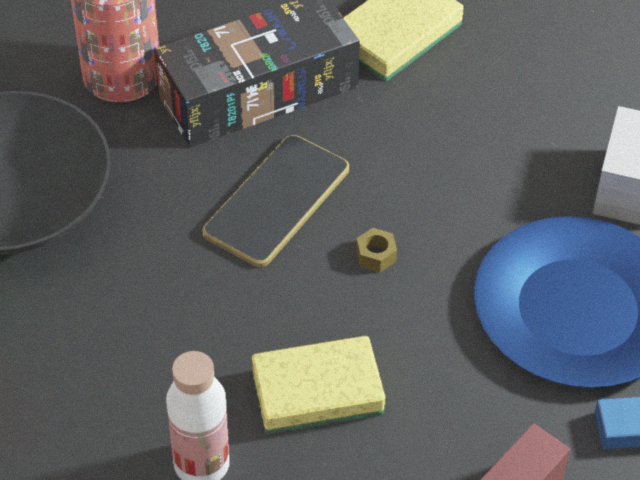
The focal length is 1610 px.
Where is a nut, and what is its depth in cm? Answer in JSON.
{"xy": [376, 258], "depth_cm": 139.2}
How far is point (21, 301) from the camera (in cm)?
138.0
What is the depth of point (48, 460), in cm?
128.2
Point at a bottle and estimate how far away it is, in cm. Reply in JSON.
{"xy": [197, 419], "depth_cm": 119.5}
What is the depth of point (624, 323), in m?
1.368
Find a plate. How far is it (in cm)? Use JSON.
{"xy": [565, 300], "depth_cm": 138.2}
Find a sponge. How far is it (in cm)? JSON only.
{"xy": [400, 31], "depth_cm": 155.4}
